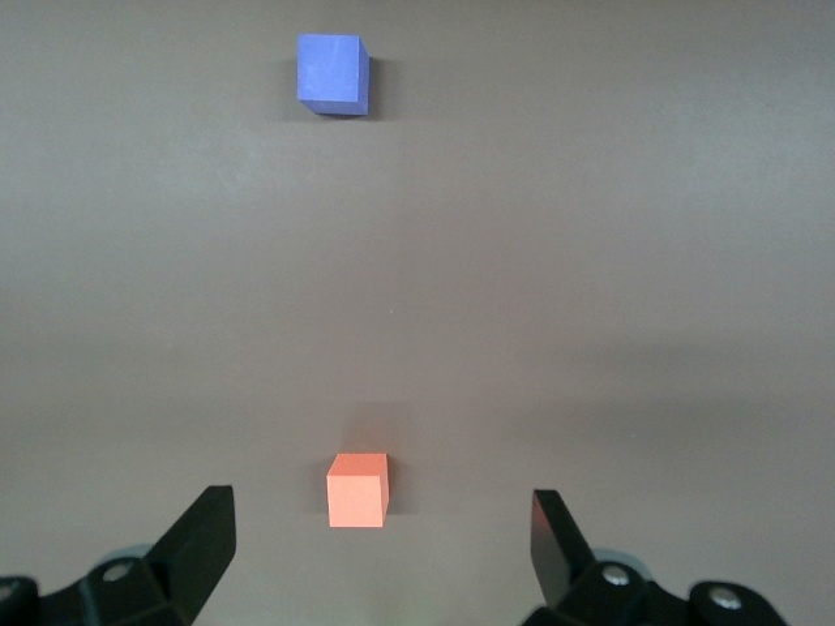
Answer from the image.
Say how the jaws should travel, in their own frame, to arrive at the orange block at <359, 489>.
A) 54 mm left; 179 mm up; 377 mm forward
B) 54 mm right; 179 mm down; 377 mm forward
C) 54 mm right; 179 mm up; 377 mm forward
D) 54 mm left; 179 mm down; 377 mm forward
D
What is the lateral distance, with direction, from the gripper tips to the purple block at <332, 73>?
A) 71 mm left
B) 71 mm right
A
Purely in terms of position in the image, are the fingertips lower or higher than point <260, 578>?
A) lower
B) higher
B
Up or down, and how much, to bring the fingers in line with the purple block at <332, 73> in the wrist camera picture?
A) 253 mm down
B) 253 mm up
B
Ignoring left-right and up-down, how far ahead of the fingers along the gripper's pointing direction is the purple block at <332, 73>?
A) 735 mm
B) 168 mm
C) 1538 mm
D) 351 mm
D
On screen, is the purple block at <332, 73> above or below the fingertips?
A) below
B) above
B
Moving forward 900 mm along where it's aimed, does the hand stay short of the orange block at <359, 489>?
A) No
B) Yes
A
